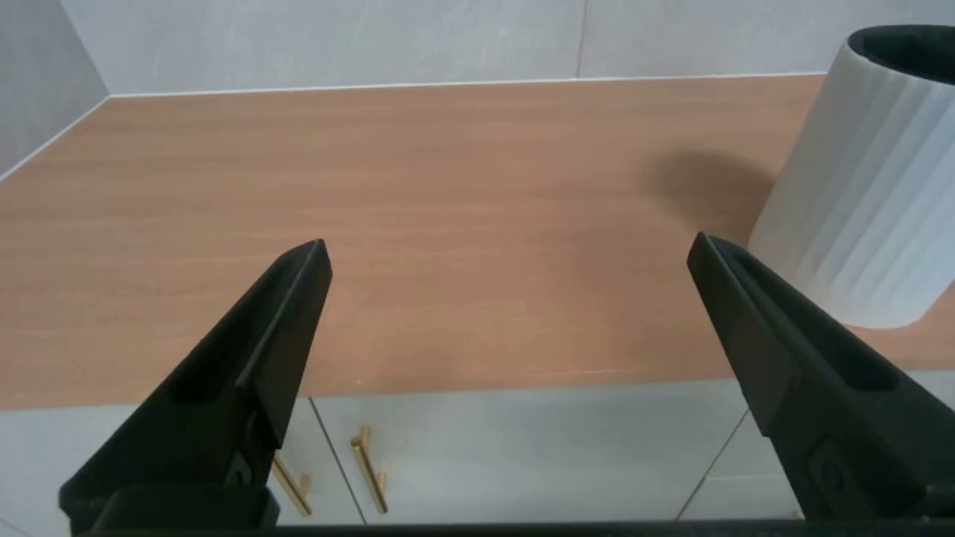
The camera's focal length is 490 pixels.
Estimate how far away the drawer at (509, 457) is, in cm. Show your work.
Real size ≈ 34.3 cm
Endpoints: (342, 465), (718, 449)
Size in the image = √((718 − 342)² + (465 − 449)²) = 376 px
Depth = focal length × real size / size in the image = 490 × 34.3 / 376 = 44.7 cm
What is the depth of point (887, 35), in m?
0.32
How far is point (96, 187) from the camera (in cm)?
54.7
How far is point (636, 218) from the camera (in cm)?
48.4
